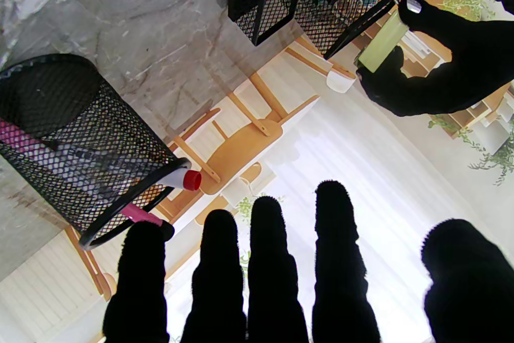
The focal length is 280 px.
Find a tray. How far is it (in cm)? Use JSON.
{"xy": [315, 15], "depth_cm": 24.8}
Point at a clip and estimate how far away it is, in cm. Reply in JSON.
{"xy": [383, 44], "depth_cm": 24.8}
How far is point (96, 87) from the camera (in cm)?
19.0
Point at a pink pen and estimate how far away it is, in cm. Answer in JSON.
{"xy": [9, 135], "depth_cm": 16.1}
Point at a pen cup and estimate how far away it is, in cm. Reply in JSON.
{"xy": [66, 148], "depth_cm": 17.8}
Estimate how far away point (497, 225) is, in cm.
49.6
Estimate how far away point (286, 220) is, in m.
0.463
